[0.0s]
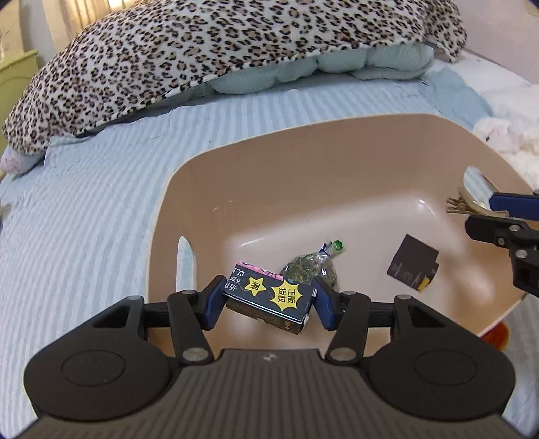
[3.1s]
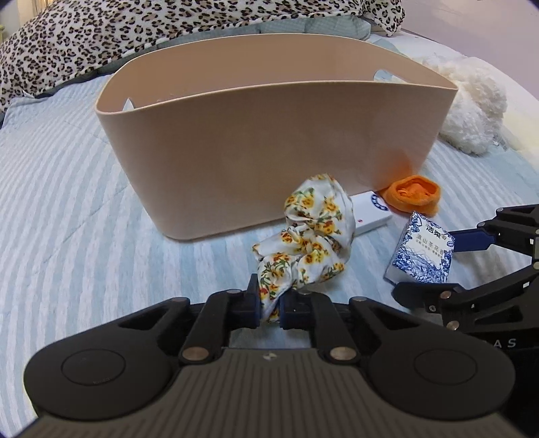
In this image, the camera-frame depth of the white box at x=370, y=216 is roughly 0.186 meters.
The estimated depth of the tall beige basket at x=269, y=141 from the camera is 0.131 meters.
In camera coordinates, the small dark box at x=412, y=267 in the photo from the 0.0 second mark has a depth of 0.198 meters.
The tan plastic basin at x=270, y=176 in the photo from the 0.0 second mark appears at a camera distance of 0.236 meters.
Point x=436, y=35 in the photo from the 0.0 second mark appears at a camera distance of 0.485 meters.
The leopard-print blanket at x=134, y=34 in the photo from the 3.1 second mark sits 0.454 meters from the camera.
